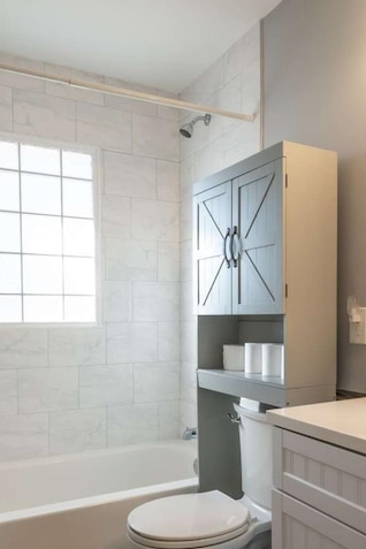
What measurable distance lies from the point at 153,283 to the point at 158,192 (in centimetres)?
57

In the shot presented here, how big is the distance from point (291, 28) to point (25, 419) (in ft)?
7.50

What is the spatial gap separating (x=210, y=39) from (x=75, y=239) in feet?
4.20

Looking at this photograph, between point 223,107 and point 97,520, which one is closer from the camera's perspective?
point 97,520

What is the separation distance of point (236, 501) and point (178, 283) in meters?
1.56

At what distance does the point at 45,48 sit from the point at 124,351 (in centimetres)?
168

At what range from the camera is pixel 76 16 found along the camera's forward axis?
2.39m

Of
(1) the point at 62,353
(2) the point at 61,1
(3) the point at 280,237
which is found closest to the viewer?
(3) the point at 280,237

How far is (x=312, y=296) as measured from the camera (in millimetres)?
1680

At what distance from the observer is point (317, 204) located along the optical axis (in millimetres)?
1728

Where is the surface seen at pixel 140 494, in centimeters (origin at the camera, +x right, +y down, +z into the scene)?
(-18, 93, 190)

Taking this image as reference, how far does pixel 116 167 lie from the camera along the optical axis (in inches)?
116

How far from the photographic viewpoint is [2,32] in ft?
8.33

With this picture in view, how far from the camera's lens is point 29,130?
2.75 m

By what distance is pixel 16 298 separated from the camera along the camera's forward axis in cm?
267

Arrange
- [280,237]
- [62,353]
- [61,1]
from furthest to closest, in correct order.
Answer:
[62,353]
[61,1]
[280,237]

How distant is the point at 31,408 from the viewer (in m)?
2.56

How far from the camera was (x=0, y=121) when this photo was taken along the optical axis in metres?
2.69

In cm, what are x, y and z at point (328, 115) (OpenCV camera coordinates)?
(57, -60, 192)

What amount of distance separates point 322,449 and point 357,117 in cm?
123

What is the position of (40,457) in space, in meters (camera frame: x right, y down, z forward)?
(-0.78, 1.02, 2.54)

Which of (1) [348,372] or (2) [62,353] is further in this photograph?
(2) [62,353]

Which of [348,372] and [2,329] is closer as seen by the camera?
[348,372]
